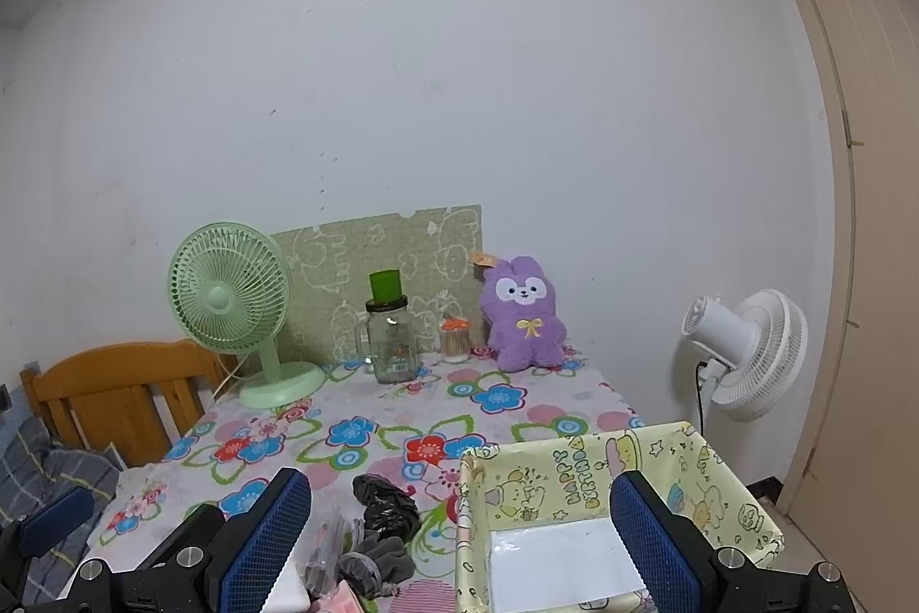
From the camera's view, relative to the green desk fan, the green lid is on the right.
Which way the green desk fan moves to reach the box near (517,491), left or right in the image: right.
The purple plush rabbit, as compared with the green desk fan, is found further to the right in the image.
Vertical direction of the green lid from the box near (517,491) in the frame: up
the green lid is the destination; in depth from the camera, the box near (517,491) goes farther
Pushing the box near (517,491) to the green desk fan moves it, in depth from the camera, farther
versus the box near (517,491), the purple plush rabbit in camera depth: farther
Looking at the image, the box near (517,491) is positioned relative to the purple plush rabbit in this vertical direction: down.
